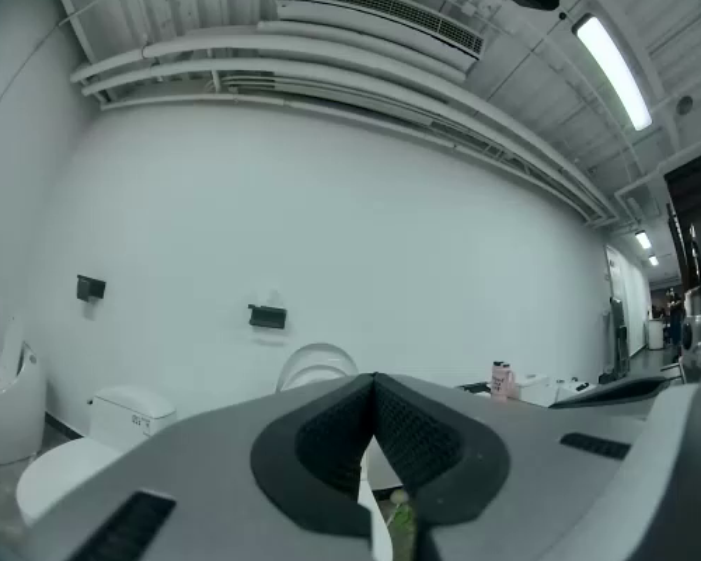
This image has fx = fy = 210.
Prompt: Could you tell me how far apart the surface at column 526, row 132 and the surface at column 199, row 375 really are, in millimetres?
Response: 2709 mm

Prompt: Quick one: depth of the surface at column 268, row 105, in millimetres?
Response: 1298 mm

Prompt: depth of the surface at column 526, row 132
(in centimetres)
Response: 112 cm

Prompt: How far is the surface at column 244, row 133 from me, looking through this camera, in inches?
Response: 48 in

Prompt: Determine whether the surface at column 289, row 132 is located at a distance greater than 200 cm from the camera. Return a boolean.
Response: False

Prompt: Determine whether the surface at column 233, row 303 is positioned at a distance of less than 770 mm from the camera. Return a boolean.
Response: False

